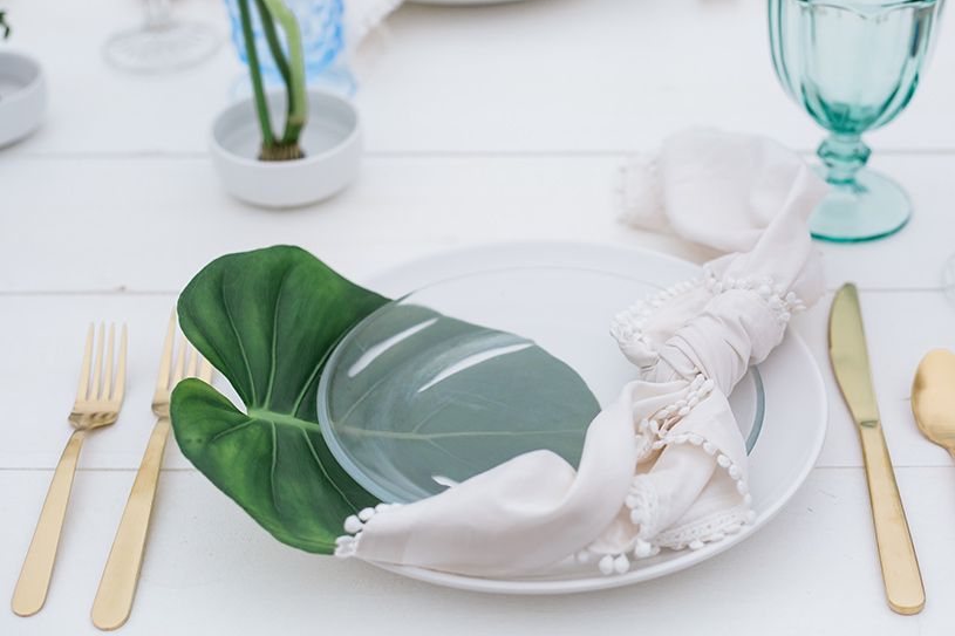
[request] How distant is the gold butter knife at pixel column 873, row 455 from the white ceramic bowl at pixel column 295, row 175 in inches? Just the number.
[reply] 16.4
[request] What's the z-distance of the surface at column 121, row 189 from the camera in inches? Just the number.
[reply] 44.0
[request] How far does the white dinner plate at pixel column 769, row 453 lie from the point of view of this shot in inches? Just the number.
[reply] 34.0
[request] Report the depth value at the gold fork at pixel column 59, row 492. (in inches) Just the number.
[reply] 33.9
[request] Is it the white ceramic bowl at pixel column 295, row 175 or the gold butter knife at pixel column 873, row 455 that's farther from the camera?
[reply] white ceramic bowl
